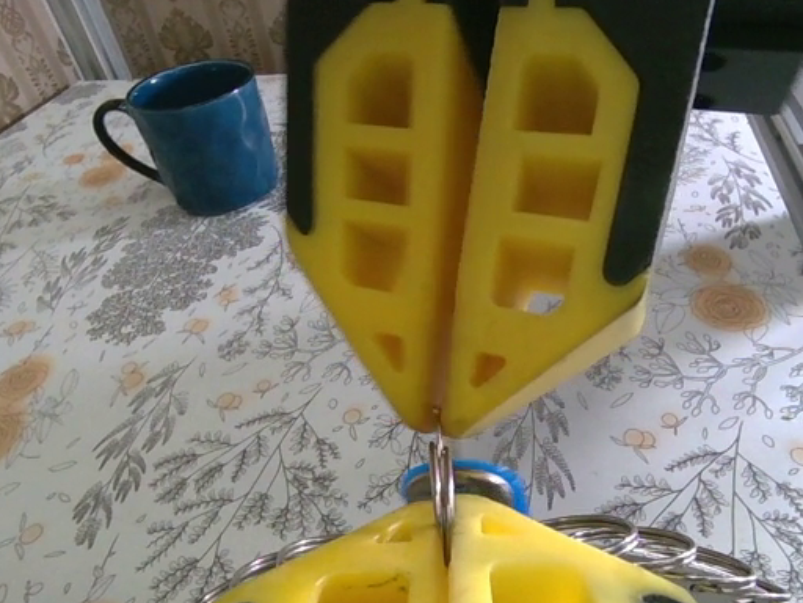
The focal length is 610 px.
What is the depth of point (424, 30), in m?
0.083
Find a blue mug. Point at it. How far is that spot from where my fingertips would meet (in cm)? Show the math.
Where the fingertips would meet: pixel (449, 531), depth ≈ 9.4 cm
Blue mug: pixel (201, 118), depth ≈ 39.6 cm
Ahead = object depth - fingertip depth = 39.6 - 9.4 = 30.2 cm
Right of the fingertips ≈ -15.6 cm
Down from the fingertips ≈ -15.7 cm
Straight-line distance = √(ahead² + right² + down²) = √(30.2² + (-15.6)² + (-15.7)²) = 37.4 cm
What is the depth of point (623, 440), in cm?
27.4
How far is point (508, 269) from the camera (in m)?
0.089
